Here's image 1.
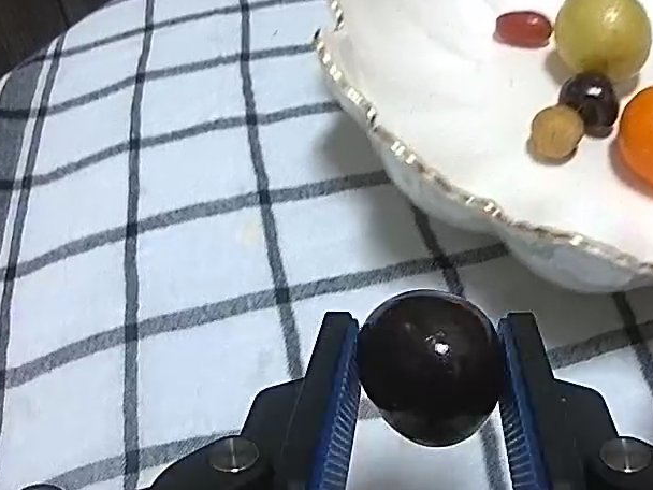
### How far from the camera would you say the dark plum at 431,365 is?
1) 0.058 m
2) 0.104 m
2

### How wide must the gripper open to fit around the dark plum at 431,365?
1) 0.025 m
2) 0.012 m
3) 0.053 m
1

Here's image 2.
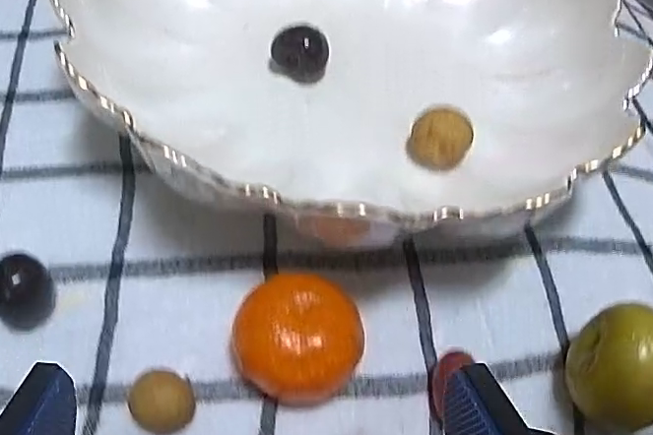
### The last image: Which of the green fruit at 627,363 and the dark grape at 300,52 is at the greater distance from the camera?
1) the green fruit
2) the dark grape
2

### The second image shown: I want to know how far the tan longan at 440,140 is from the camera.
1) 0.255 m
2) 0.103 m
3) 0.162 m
1

